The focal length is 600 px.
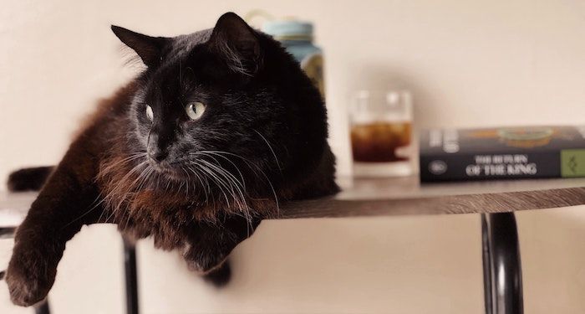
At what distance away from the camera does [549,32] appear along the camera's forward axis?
109 centimetres

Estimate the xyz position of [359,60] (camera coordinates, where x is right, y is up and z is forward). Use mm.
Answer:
(130, 185, 1151)

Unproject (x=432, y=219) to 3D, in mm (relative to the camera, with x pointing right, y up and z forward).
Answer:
(270, -121, 1151)

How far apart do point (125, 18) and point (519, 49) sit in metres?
0.77

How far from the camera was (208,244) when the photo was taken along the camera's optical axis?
2.24ft

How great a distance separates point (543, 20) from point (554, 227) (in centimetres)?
38

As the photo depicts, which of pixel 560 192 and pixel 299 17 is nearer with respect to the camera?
pixel 560 192

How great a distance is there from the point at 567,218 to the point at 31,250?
2.98 ft

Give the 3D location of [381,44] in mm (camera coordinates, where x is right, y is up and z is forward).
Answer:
(171, 215, 1144)

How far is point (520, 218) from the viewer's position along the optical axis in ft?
3.66

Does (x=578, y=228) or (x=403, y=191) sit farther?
(x=578, y=228)

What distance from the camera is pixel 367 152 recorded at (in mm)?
1030

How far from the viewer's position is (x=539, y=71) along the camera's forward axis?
3.61ft

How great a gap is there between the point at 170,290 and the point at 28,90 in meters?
0.50

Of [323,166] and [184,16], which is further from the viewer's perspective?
[184,16]

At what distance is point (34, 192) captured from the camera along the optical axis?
3.20ft

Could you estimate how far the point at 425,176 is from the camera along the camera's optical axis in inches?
33.2

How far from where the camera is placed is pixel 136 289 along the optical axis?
1.14 metres

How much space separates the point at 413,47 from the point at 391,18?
0.23ft

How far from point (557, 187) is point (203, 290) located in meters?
0.76

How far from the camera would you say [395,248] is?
3.81ft
